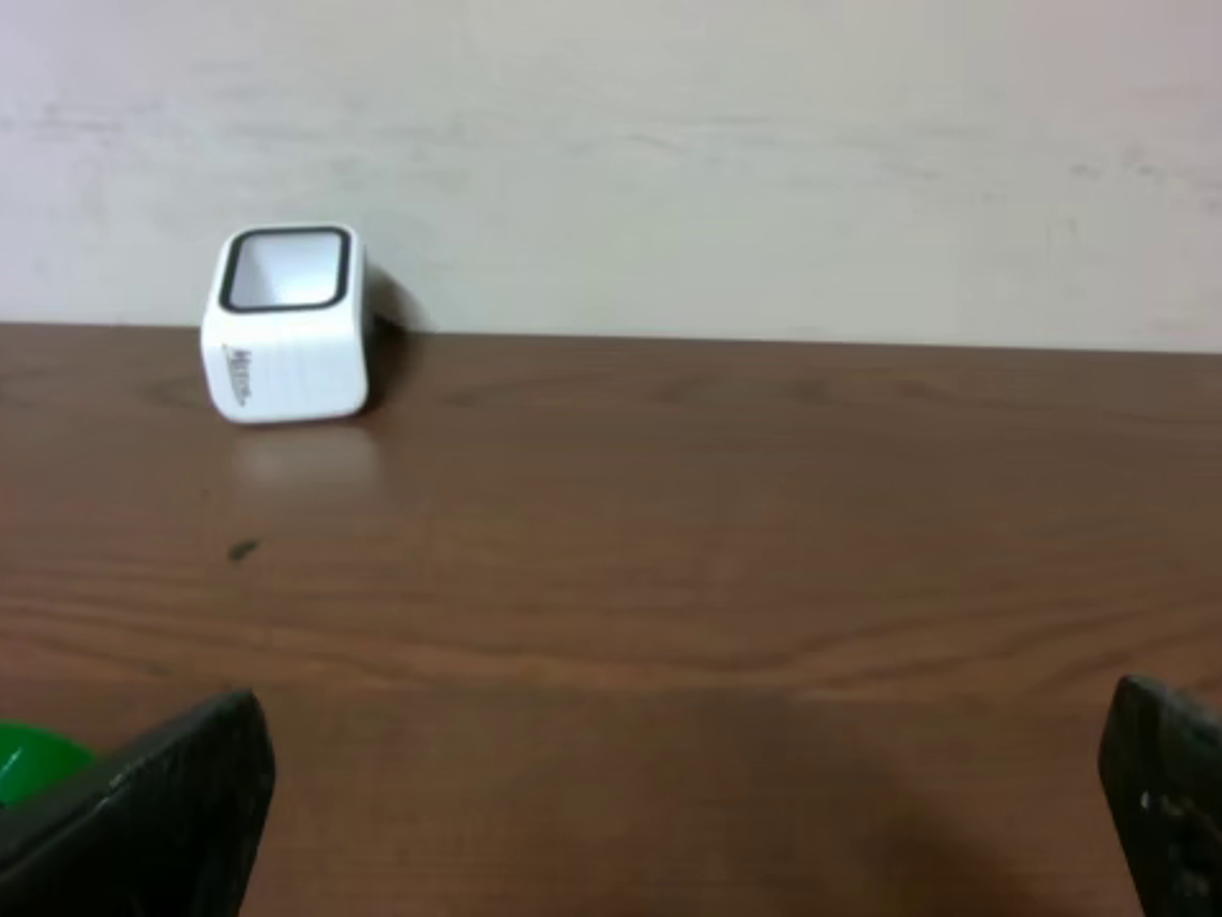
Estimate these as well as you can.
I'm wondering whether the scanner at (291, 324) is less wide than 10 centimeters. Yes or no? -> Yes
What's the camera's distance to the scanner at (291, 324)? No need to be exact. -> The scanner at (291, 324) sits about 47 centimeters away.
